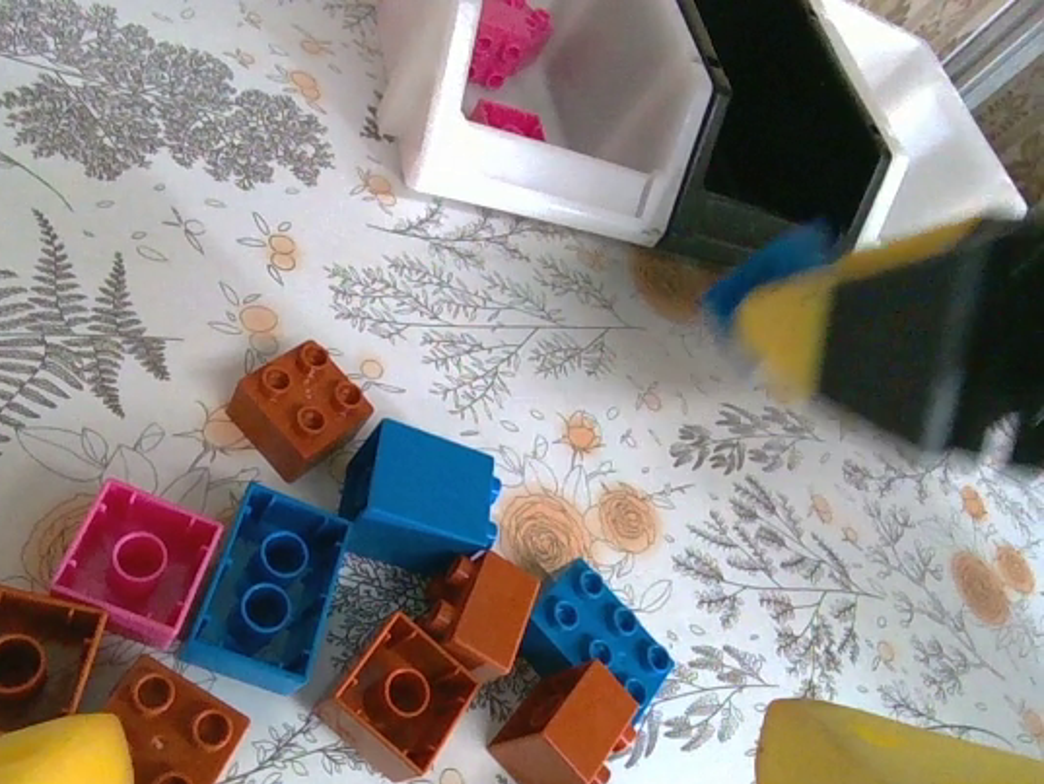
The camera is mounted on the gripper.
Input: Using the wrist camera's axes, express the position of the blue brick located at column 259, row 631 relative to the pink lego located at column 139, row 555 as left/right, up/down and forward/back distances. Measure in cm. A rough figure will do.
Output: right by 3 centimeters, then down by 2 centimeters, then forward by 0 centimeters
Input: Is the pink lego located at column 139, row 555 narrower than a width of 1 centimeter? True or false?
Output: false
